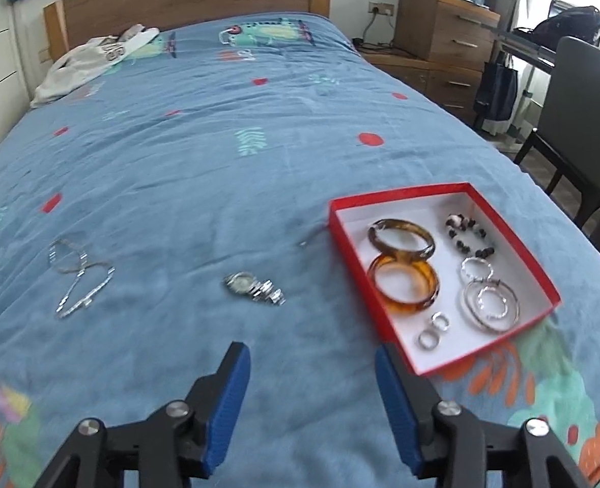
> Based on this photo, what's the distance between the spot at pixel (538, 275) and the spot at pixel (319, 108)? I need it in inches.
20.0
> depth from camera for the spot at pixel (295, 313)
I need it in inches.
10.9
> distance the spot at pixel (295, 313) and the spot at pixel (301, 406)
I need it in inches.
3.3
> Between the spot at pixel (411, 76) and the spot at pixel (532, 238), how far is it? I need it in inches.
57.1
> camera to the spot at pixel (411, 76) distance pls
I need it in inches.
56.8
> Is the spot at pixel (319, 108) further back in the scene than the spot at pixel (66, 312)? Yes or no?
yes
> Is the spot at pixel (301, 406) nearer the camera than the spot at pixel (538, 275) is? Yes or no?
yes
